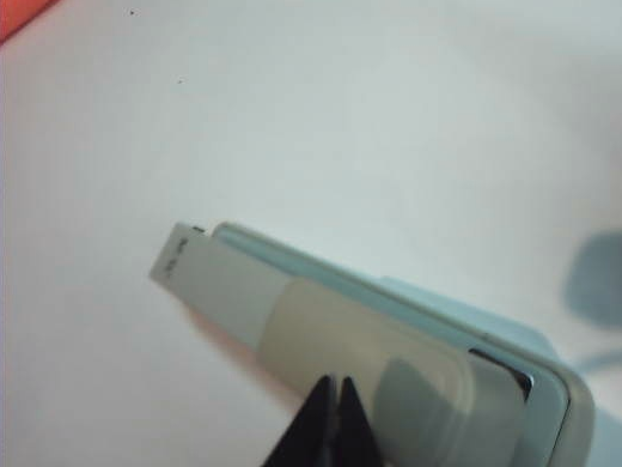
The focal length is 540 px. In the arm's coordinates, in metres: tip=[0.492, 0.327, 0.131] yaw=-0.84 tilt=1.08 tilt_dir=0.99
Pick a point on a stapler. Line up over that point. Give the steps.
Stapler: at (450, 395)
Spot straight below the gripper: (394, 401)
Error right in the picture ≈ 0.013 m
Error up in the picture ≈ 0.001 m
Picture right, in the arm's axes = (cos(yaw), sin(yaw)) = (cos(-0.84), sin(-0.84)) = (0.667, -0.745)
Picture up, in the arm's axes = (-sin(yaw), cos(yaw)) = (0.745, 0.667)
Move = error right · picture right + error up · picture up = 0.013 · (0.667, -0.745) + 0.001 · (0.745, 0.667) = (0.009, -0.009) m
Target = tip + move = (0.492, 0.327) + (0.009, -0.009) = (0.501, 0.318) m
Length of the move = √(0.009² + (-0.009)²) = 0.013 m
Lined up before the move (within 0.02 m)? 0.013 < 0.02, so yes
